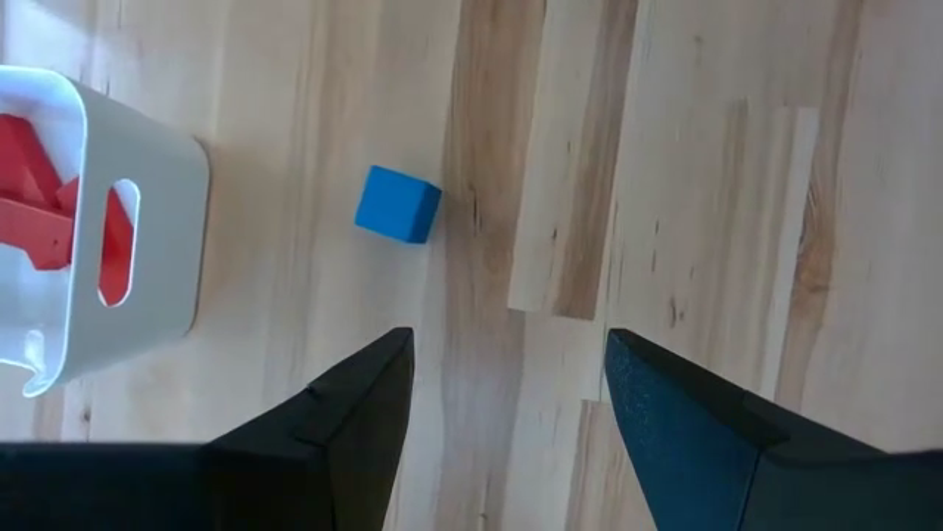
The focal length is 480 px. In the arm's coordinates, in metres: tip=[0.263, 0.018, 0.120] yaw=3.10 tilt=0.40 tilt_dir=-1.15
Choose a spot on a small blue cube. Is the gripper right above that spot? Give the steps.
Small blue cube: pixel (401, 198)
Going straight down, the gripper lands at: (545, 307)
Error right in the picture ≈ -0.065 m
Error up in the picture ≈ 0.053 m
Picture right, in the arm's axes = (cos(yaw), sin(yaw)) = (cos(3.10), sin(3.10)) = (-0.999, 0.042)
Picture up, in the arm's axes = (-sin(yaw), cos(yaw)) = (-0.042, -0.999)
Move = error right × picture right + error up × picture up = -0.065 × (-0.999, 0.042) + 0.053 × (-0.042, -0.999) = (0.063, -0.056) m
New position = tip + move = (0.263, 0.018) + (0.063, -0.056) = (0.326, -0.038) m
Length of the move = √(0.063² + (-0.056)²) = 0.084 m
Lined up (within 0.02 m)? 0.084 ≥ 0.02, so no
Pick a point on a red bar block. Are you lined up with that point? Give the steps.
Red bar block: pixel (34, 227)
Going straight down, the gripper lands at: (545, 307)
Error right in the picture ≈ -0.272 m
Error up in the picture ≈ 0.043 m
Picture right, in the arm's axes = (cos(yaw), sin(yaw)) = (cos(3.10), sin(3.10)) = (-0.999, 0.042)
Picture up, in the arm's axes = (-sin(yaw), cos(yaw)) = (-0.042, -0.999)
Move = error right × picture right + error up × picture up = -0.272 × (-0.999, 0.042) + 0.043 × (-0.042, -0.999) = (0.270, -0.054) m
New position = tip + move = (0.263, 0.018) + (0.270, -0.054) = (0.533, -0.036) m
Length of the move = √(0.270² + (-0.054)²) = 0.275 m
Lined up (within 0.02 m)? 0.275 ≥ 0.02, so no
